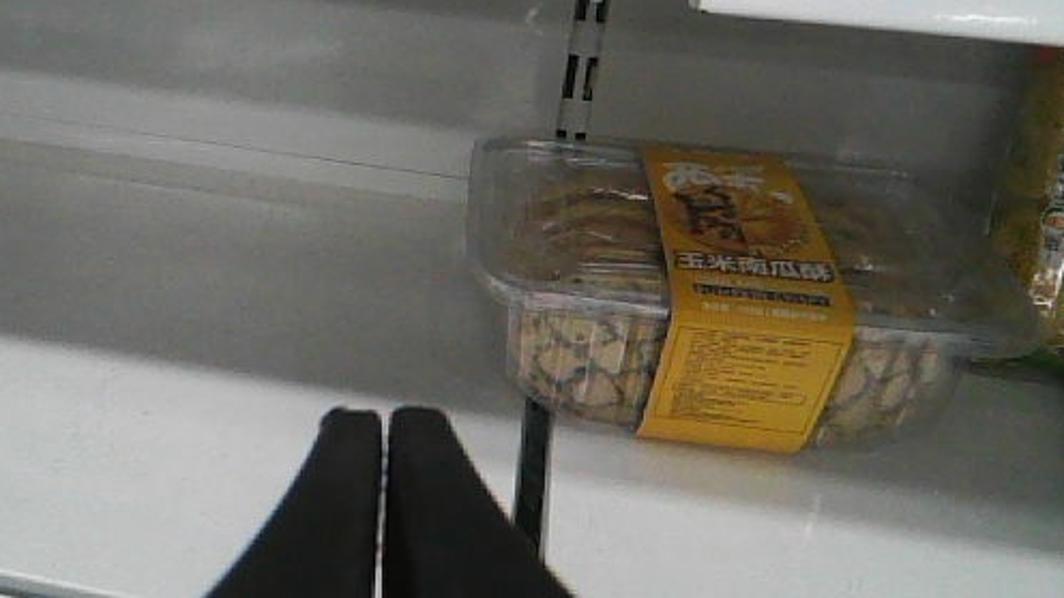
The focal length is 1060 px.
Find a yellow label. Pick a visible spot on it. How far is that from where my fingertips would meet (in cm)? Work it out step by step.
Where the fingertips would meet: at (389, 486), depth ≈ 12.0 cm
Yellow label: at (762, 320), depth ≈ 43.5 cm
Ahead = object depth − fingertip depth = 43.5 − 12.0 = 31.5 cm
Right of the fingertips ≈ 15.3 cm
Down from the fingertips ≈ 1.0 cm
Total distance = √(ahead² + right² + down²) = √(31.5² + 15.3² + 1.0²) = 35.0 cm
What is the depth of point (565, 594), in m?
0.081
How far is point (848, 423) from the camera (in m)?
0.475
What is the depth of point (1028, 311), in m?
0.453
